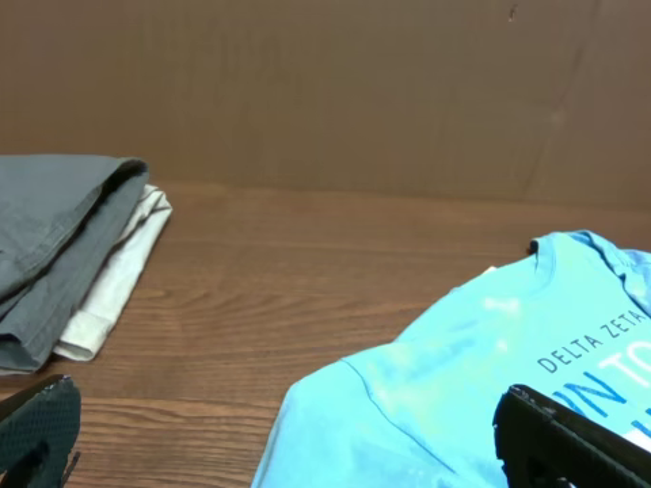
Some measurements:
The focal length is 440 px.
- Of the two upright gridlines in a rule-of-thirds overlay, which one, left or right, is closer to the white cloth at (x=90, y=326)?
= left
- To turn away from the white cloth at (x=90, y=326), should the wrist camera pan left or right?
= right
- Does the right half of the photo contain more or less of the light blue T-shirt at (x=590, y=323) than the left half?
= more
